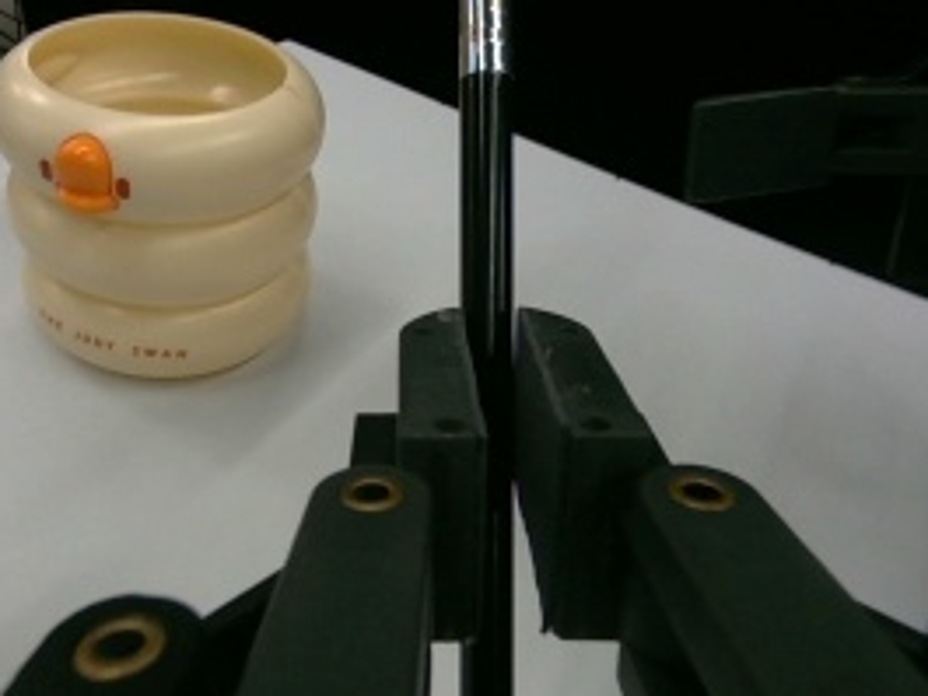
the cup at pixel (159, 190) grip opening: 9.6 cm.
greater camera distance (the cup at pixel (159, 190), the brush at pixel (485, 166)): The cup.
